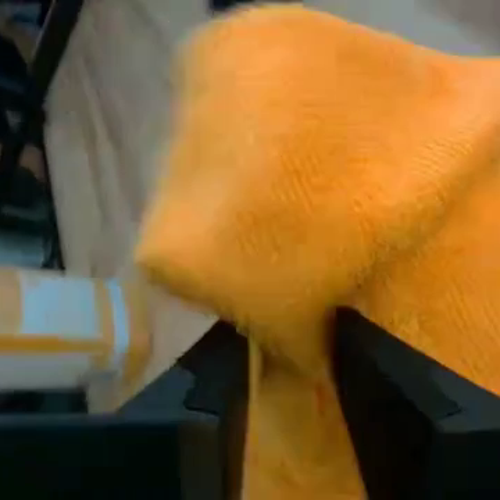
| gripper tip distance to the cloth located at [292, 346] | 15 millimetres |
